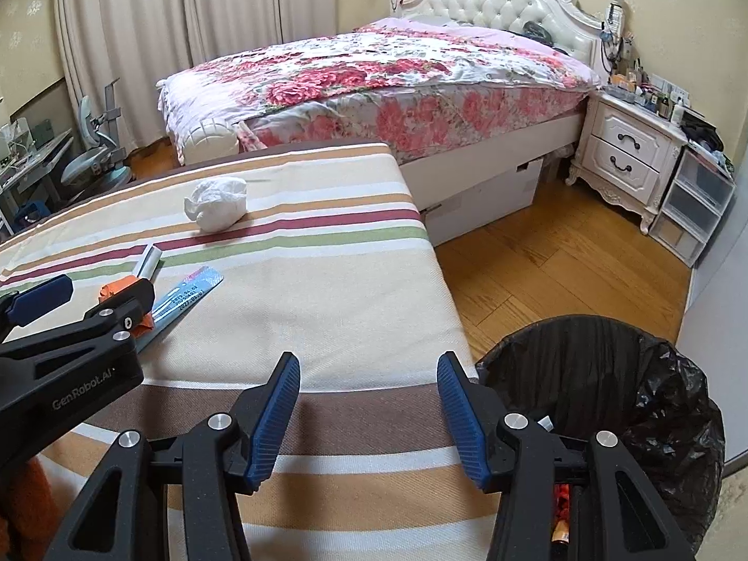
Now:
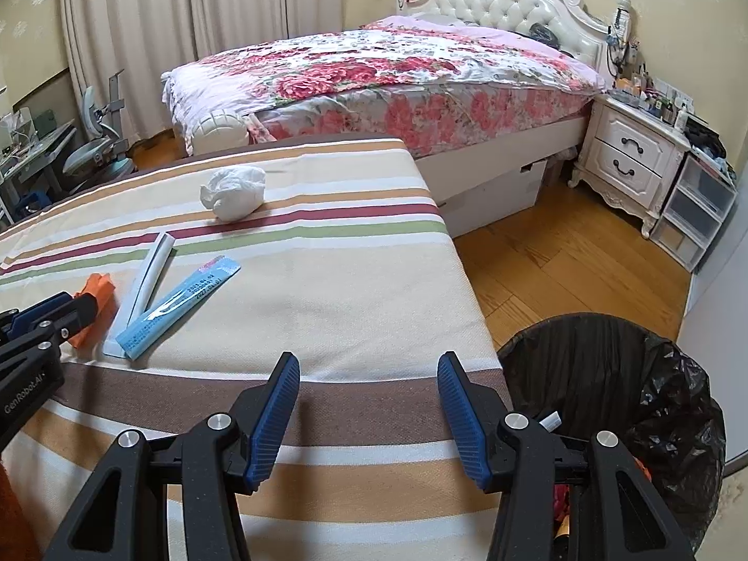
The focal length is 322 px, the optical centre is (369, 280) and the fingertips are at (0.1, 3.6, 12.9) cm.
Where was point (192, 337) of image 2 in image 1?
[175, 348]
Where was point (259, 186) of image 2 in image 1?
[239, 196]
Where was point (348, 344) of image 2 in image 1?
[321, 353]
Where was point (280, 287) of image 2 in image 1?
[259, 297]
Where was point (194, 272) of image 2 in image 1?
[179, 283]
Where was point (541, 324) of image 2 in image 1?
[530, 327]
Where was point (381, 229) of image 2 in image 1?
[360, 237]
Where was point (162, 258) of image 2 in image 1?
[149, 270]
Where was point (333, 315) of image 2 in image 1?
[307, 325]
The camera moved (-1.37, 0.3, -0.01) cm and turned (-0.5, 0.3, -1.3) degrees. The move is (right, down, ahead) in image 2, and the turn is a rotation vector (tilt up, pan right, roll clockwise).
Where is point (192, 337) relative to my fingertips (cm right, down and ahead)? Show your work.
Match in image 1: (175, 348)
Lens distortion: too large to triangulate
Depth by eye ≈ 14.9 cm
Right of the camera ≈ -9.3 cm
Down from the camera ≈ 3.0 cm
From the fingertips = (right, down, depth) - fingertips = (-9.3, 3.0, 14.9) - (0.1, 3.6, 12.9) = (-9.4, -0.6, 2.0) cm
If I closed now, would that point be between the fingertips? no
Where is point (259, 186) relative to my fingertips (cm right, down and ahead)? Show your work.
Match in image 1: (239, 196)
Lens distortion: too large to triangulate
Depth by eye ≈ 20.7 cm
Right of the camera ≈ -7.6 cm
Down from the camera ≈ -6.5 cm
From the fingertips = (right, down, depth) - fingertips = (-7.6, -6.5, 20.7) - (0.1, 3.6, 12.9) = (-7.7, -10.1, 7.8) cm
If I closed now, would that point be between the fingertips? no
